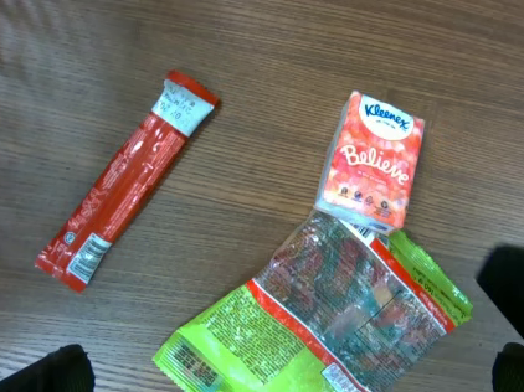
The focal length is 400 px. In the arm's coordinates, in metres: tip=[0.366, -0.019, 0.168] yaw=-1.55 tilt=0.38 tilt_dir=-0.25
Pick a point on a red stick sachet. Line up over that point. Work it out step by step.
Red stick sachet: at (68, 258)
Going straight down, the gripper lands at: (265, 250)
Offset right in the picture ≈ -0.124 m
Offset up in the picture ≈ -0.004 m
Picture right, in the arm's axes = (cos(yaw), sin(yaw)) = (cos(-1.55), sin(-1.55)) = (0.021, -1.000)
Picture up, in the arm's axes = (-sin(yaw), cos(yaw)) = (1.000, 0.021)
Move = offset right × picture right + offset up × picture up = -0.124 × (0.021, -1.000) + (-0.004) × (1.000, 0.021) = (-0.007, 0.124) m
New position = tip + move = (0.366, -0.019) + (-0.007, 0.124) = (0.359, 0.105) m
Length of the move = √((-0.007)² + 0.124²) = 0.124 m
Lined up before moving (within 0.02 m)? 0.124 ≥ 0.02, so no
